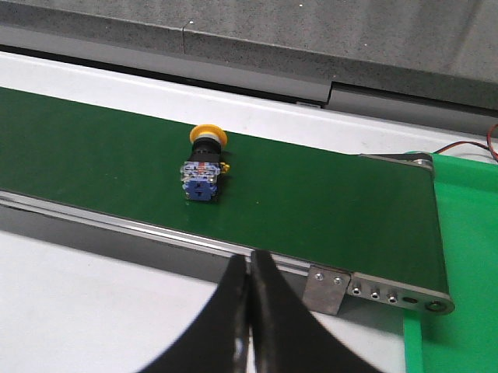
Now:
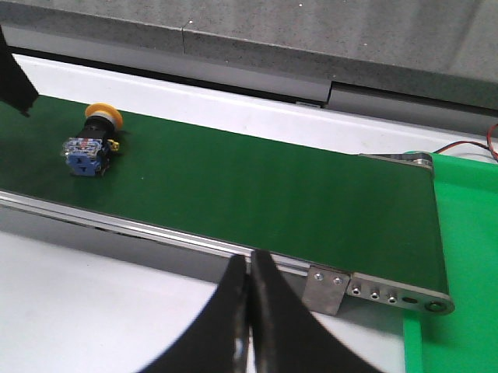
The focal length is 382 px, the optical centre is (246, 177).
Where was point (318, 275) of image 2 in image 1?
[319, 275]
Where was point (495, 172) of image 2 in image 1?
[494, 173]
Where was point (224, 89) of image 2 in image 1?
[224, 89]
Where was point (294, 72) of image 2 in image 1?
[294, 72]
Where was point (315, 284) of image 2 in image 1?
[315, 284]
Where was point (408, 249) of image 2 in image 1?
[409, 249]
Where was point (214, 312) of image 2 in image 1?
on the gripper
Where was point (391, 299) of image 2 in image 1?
[392, 299]
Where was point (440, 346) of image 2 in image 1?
[441, 346]
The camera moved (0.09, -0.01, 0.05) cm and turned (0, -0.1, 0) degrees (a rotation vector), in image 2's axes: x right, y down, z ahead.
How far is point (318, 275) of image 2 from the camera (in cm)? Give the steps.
Same point in image 1: (319, 275)
Lens distortion: small
With the camera's turn undone = (319, 275) rotated by (0, 0.1, 0) degrees = (320, 275)
Disparity in x = 320 − 318 = 2 px, too small to triangulate
Depth ≈ 31.6 cm
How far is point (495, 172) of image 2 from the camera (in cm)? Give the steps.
Same point in image 1: (494, 173)
Lens distortion: small
With the camera's turn undone = (494, 173) rotated by (0, 0.1, 0) degrees = (495, 173)
Disparity in y = 173 − 172 = 1 px, too small to triangulate
Depth ≈ 46.4 cm
